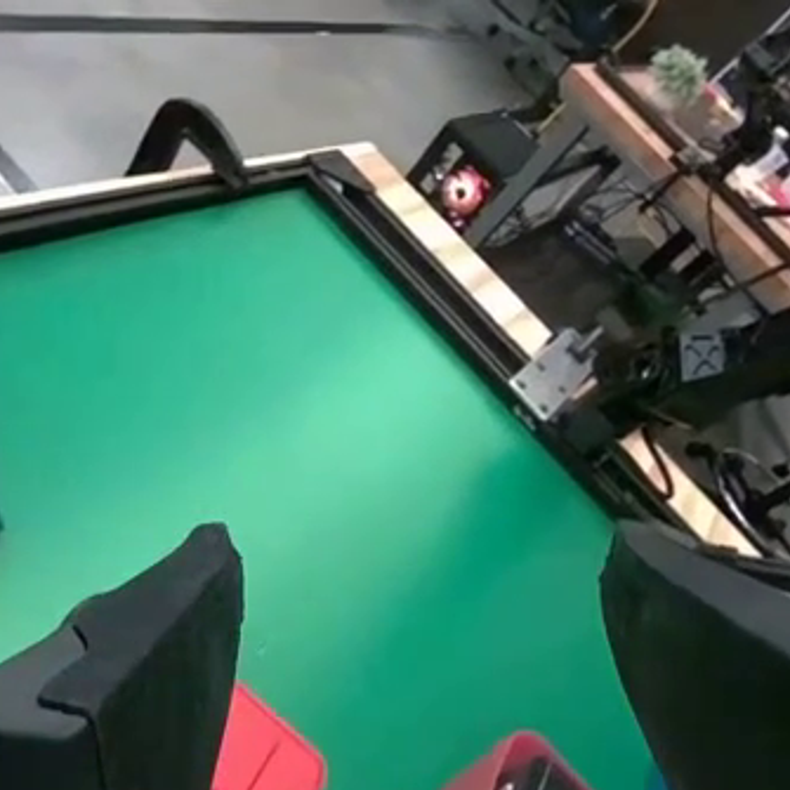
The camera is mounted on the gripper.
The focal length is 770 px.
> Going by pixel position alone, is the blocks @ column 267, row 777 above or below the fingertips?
below
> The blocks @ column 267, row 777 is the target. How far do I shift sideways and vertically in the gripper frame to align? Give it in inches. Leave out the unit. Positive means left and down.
+1.7, +6.9
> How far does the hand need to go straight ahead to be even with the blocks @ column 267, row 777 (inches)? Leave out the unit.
5.5
